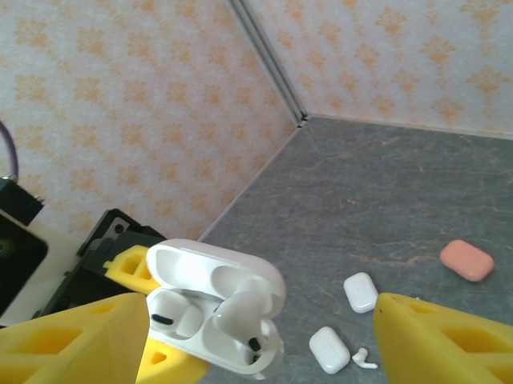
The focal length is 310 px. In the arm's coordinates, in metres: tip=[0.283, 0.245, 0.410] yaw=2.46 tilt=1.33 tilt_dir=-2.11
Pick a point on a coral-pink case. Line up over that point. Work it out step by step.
Coral-pink case: pixel (466, 259)
Where the gripper would land: below the picture
Gap right in the picture: about 0.115 m
Gap up in the picture: about 0.206 m
Picture right, in the arm's axes = (cos(yaw), sin(yaw)) = (cos(2.46), sin(2.46)) = (-0.777, 0.630)
Picture up, in the arm's axes = (-sin(yaw), cos(yaw)) = (-0.630, -0.777)
Move = gap right * picture right + gap up * picture up = 0.115 * (-0.777, 0.630) + 0.206 * (-0.630, -0.777) = (-0.219, -0.088) m
New position = tip + move = (0.283, 0.245) + (-0.219, -0.088) = (0.064, 0.157) m
Length of the move = sqrt((-0.219)^2 + (-0.088)^2) = 0.236 m
Lined up already (within 0.02 m)? 0.236 >= 0.02, so no
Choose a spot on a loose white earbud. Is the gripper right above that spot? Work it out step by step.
Loose white earbud: pixel (361, 357)
Where the gripper would land: below the picture
Gap right in the picture: about -0.059 m
Gap up in the picture: about 0.117 m
Picture right, in the arm's axes = (cos(yaw), sin(yaw)) = (cos(2.46), sin(2.46)) = (-0.777, 0.630)
Picture up, in the arm's axes = (-sin(yaw), cos(yaw)) = (-0.630, -0.777)
Move = gap right * picture right + gap up * picture up = -0.059 * (-0.777, 0.630) + 0.117 * (-0.630, -0.777) = (-0.028, -0.128) m
New position = tip + move = (0.283, 0.245) + (-0.028, -0.128) = (0.255, 0.117) m
Length of the move = sqrt((-0.028)^2 + (-0.128)^2) = 0.131 m
Lined up (within 0.02 m)? 0.131 >= 0.02, so no
